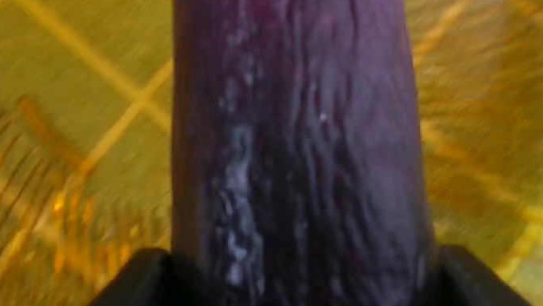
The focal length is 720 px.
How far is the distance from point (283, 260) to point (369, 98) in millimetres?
25

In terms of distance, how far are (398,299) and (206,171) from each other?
31 mm

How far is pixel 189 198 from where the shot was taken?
0.338 feet

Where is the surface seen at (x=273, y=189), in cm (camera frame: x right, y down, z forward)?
(0.0, 0.5, 9.6)

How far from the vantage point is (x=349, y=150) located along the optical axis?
9.7 cm

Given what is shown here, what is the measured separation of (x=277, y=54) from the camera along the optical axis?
0.097 m

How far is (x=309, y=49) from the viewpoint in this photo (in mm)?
97

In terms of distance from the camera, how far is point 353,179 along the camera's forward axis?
0.316 feet

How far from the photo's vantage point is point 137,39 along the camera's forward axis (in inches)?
7.74

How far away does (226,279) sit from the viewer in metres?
0.098

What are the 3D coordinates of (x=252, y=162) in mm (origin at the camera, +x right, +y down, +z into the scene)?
(-3, 1, 97)

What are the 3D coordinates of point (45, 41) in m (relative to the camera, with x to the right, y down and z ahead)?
(-0.062, -0.031, 0.199)

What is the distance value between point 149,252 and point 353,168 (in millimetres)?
37

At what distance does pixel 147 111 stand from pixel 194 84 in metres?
0.095

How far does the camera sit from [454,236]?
164mm

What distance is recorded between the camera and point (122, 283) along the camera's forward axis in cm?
10.3

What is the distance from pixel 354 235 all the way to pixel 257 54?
27 millimetres
